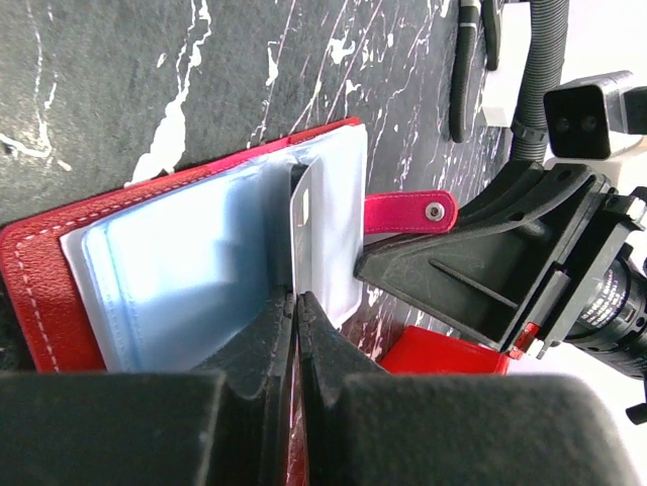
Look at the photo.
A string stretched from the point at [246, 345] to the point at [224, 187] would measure 5.4 cm.
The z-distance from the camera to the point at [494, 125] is 48.7 cm.
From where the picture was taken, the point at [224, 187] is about 12.9 cm away.
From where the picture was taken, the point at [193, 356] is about 12.8 cm away.
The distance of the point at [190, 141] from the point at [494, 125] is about 44.0 cm.
